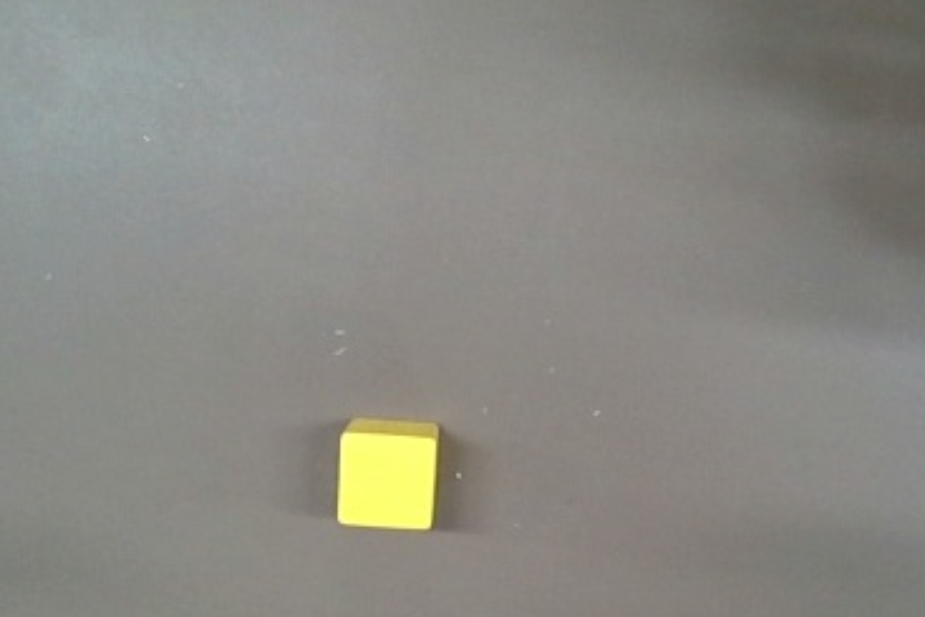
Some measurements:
- Grasp planning: width of the cube? Use a full sentence.
- The true width of the cube is 1.9 inches.
